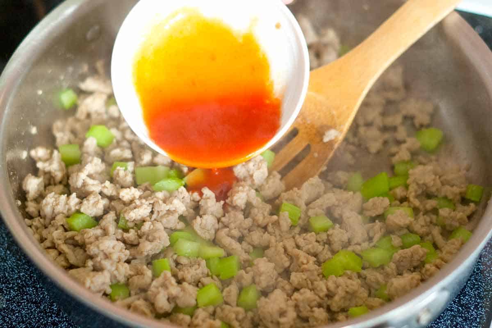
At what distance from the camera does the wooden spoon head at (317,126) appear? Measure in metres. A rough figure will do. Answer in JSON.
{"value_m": 0.37}
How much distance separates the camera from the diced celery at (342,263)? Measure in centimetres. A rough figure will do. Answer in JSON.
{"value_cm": 33}
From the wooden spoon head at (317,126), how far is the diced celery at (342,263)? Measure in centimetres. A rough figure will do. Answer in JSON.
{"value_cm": 7}
